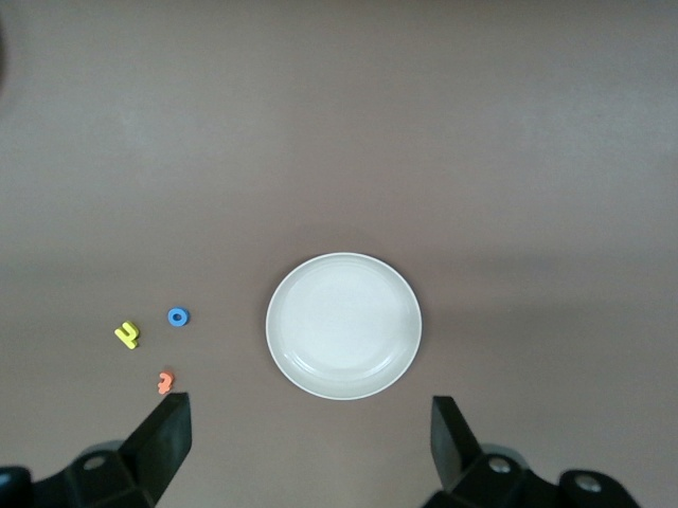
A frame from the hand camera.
Side to side, the width of the beige plate is about twenty centimetres.
The depth of the beige plate is fifty-four centimetres.
